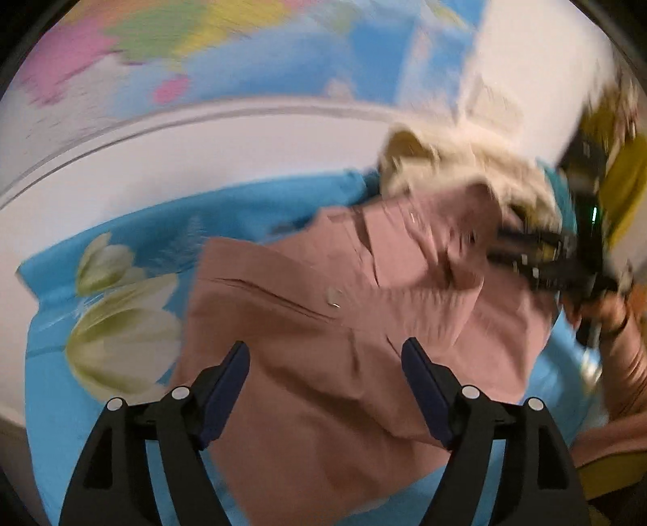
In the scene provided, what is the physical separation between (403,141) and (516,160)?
217 mm

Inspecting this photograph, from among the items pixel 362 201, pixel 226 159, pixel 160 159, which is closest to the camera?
pixel 160 159

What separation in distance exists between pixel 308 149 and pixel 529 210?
14.98 inches

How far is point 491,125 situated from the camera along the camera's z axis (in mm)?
353

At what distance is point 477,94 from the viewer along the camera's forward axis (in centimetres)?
28.2

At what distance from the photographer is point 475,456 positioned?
0.042 meters

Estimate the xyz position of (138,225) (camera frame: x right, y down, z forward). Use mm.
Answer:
(-215, -65, 228)

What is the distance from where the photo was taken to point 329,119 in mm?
255

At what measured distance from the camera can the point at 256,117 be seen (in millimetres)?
218

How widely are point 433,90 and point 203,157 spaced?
0.325m

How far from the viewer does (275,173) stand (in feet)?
0.942

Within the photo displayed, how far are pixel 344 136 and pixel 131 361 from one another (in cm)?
35.0

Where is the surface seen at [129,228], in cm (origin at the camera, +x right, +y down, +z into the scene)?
(-22.7, -6.1, 22.3)

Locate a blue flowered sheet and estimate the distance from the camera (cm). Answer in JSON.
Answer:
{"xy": [121, 251], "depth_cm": 23.0}

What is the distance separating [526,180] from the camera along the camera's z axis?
29.4cm

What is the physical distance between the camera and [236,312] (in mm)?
182

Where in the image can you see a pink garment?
[331, 323]

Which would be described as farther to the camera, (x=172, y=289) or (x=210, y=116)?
(x=172, y=289)

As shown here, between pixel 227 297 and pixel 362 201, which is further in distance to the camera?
pixel 362 201
